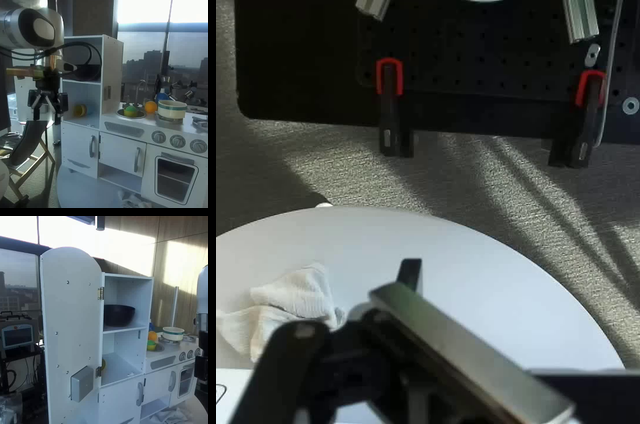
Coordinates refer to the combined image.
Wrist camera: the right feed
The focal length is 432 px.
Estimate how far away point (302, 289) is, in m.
0.662
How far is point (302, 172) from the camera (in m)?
1.412
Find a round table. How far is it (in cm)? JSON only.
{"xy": [457, 248], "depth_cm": 68.0}
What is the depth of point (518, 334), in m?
0.694
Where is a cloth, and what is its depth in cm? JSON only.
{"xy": [295, 299], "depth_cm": 65.4}
